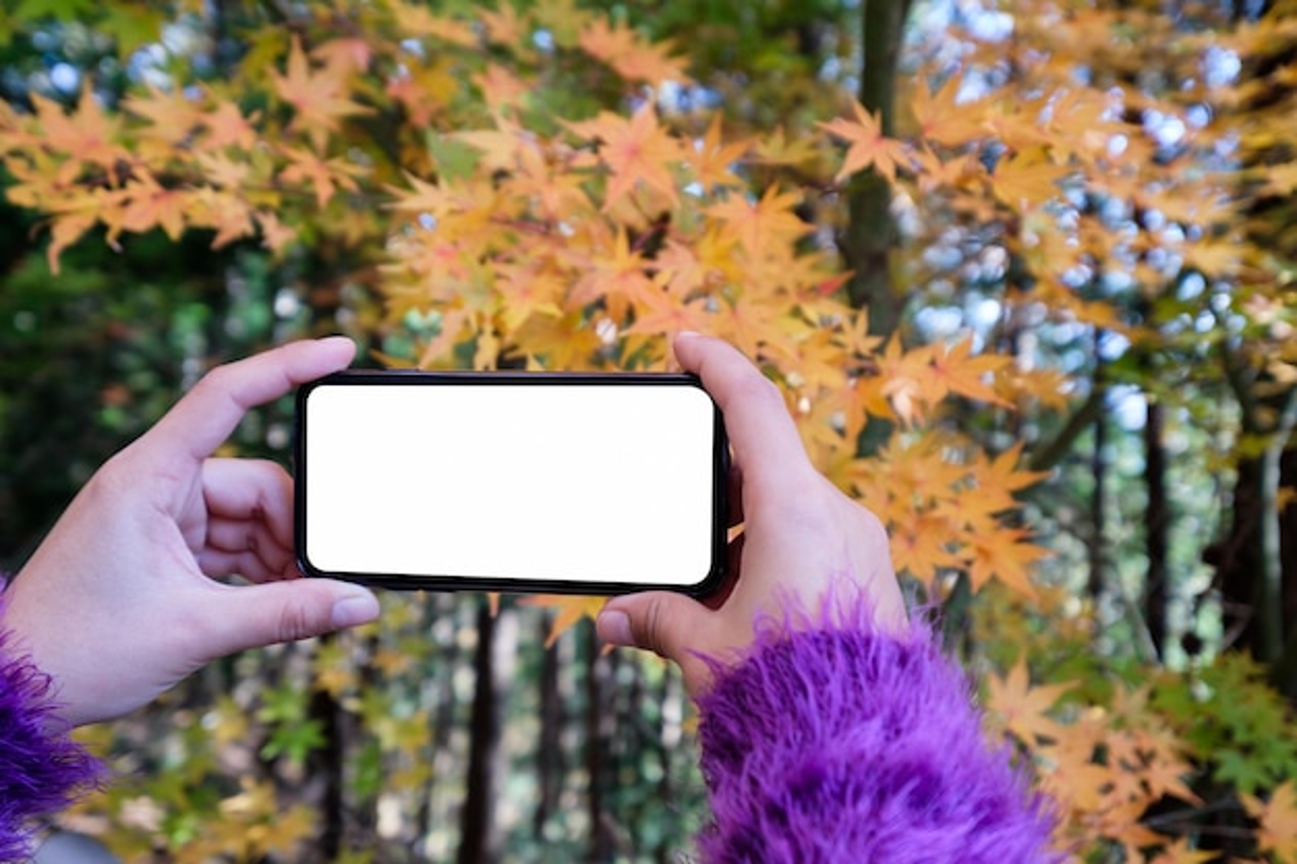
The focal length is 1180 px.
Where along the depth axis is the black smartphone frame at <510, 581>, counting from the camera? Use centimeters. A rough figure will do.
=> Somewhere near 41 centimeters.
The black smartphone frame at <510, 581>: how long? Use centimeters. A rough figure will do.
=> close to 14 centimeters
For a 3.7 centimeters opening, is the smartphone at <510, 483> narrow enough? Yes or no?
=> No.
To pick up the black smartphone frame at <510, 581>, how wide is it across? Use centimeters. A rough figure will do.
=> About 7 centimeters.
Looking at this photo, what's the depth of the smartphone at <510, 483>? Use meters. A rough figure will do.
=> Depth: 0.42 meters.
